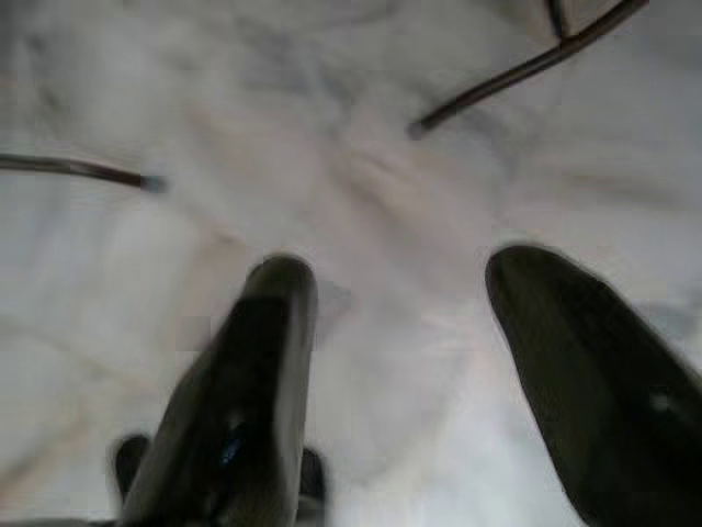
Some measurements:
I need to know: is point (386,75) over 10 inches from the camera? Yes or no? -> yes
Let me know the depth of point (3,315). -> approximately 0.715 metres
